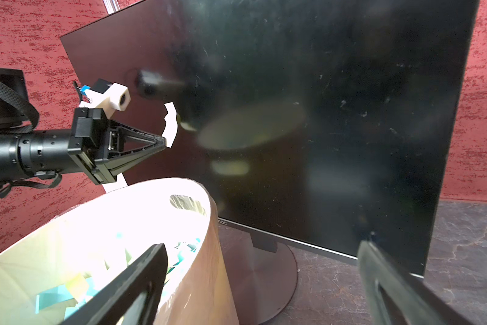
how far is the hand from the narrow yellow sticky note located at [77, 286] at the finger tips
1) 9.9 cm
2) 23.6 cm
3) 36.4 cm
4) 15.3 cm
3)
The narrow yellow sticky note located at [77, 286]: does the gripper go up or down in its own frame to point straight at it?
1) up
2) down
2)
